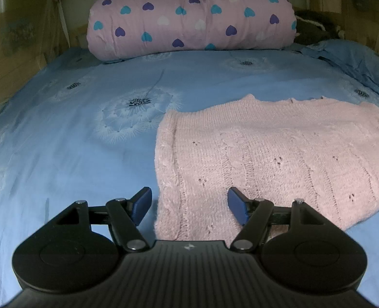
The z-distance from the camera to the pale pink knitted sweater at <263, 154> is 15.1 cm.
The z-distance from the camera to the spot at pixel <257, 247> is 6.1 cm.
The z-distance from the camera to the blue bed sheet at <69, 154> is 24.7 cm.
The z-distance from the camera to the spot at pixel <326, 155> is 15.6 cm.
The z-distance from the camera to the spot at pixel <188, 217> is 13.8 cm.
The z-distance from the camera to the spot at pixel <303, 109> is 26.4 cm.
